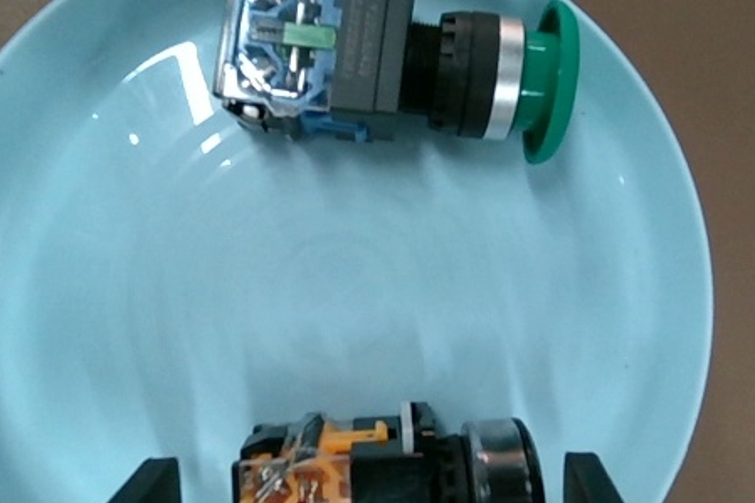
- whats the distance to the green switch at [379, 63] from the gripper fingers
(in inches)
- 3.9 inches
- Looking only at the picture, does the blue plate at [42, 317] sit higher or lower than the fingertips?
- Higher
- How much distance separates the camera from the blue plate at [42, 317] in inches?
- 6.1 inches
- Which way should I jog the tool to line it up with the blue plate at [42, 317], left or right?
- Left
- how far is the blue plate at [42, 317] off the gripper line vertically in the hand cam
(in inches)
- 1.6 inches up
